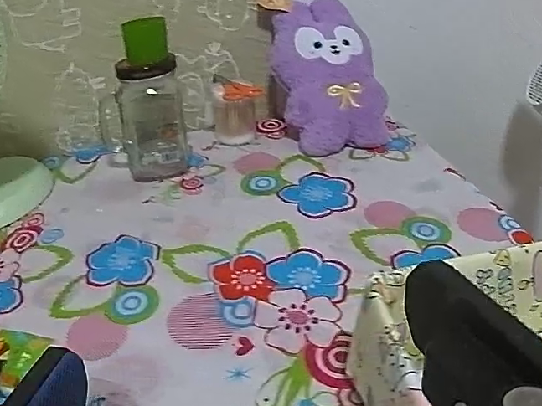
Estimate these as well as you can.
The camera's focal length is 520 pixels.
Of the purple plush rabbit and the green lid, the one with the larger depth is the purple plush rabbit.
Side to side, the width of the purple plush rabbit is about 11.7 cm.
